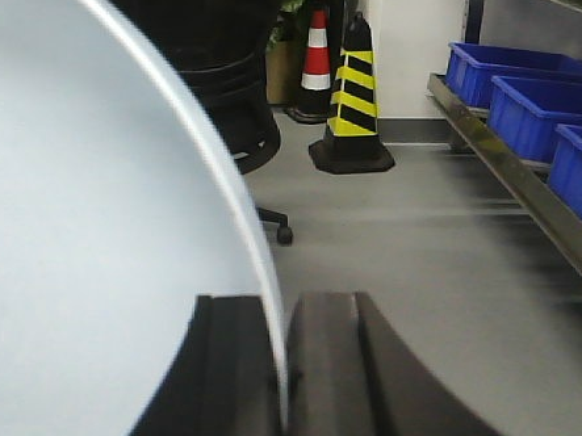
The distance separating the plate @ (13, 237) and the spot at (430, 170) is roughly 2.638 meters.
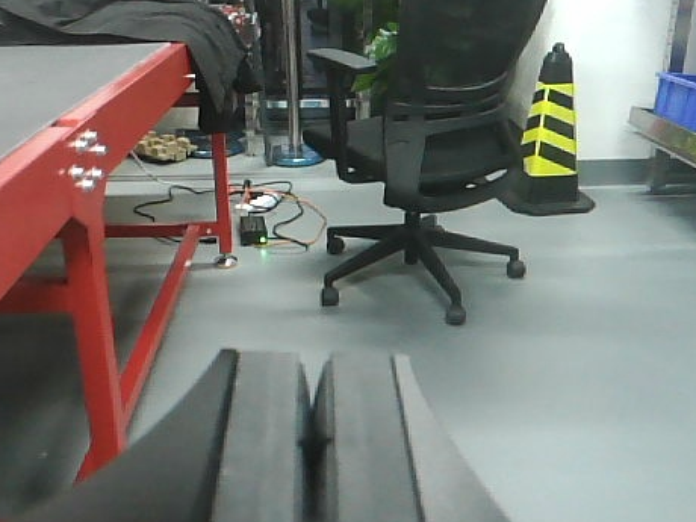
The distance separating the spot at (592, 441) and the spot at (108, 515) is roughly 1.637 meters.
